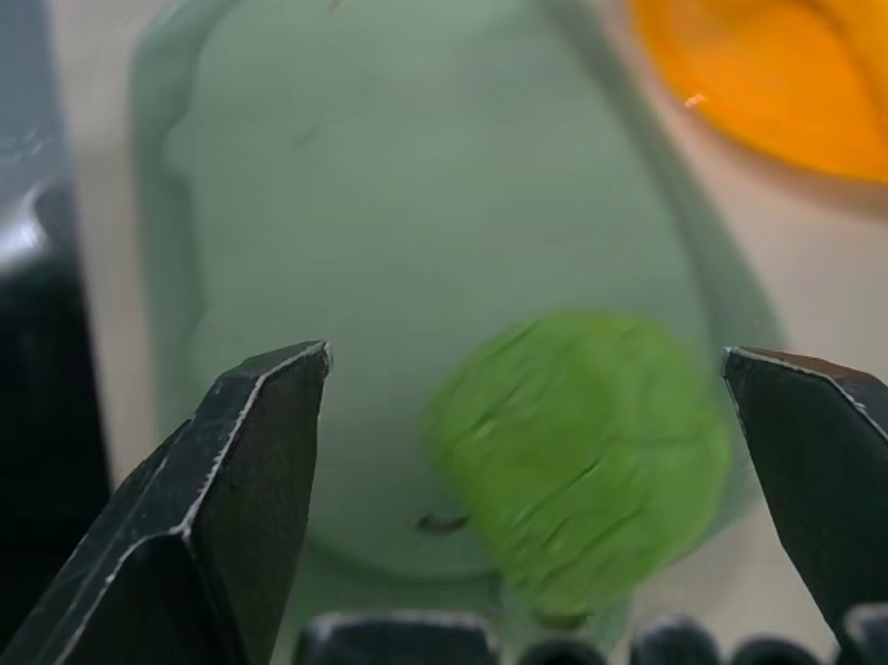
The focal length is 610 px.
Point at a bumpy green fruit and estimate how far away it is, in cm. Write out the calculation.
Position in the image: (578, 435)
Edge pixels: (517, 329), (661, 568)
Span in pixels = √((661 - 517)² + (568 - 329)²) = 279 px
Real span ≈ 6.2 cm
Distance from the camera = focal length × real span / span in pixels = 610 × 6.2 / 279 = 13.6 cm
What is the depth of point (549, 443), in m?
0.135
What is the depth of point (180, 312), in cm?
21.5
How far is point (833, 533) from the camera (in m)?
0.074
